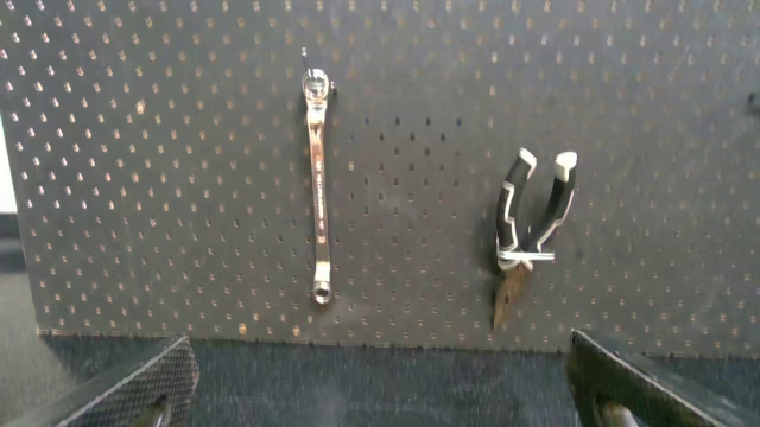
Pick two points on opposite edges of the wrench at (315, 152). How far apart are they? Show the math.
True size: about 20.4 cm
Opposite edges: (315, 69), (317, 302)
Size in the image = sqrt((317 - 315)^2 + (302 - 69)^2) = 233 px
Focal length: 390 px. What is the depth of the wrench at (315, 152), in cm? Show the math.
Distance from the camera = focal length * true size / size in the image = 390 * 20.4 / 233 = 34.1 cm
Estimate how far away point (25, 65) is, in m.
0.333
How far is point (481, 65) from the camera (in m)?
0.311
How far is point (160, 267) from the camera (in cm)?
36.4
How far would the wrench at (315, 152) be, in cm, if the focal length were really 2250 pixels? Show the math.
Distance from the camera = focal length * true size / size in the image = 2250 * 20.4 / 233 = 197.0 cm
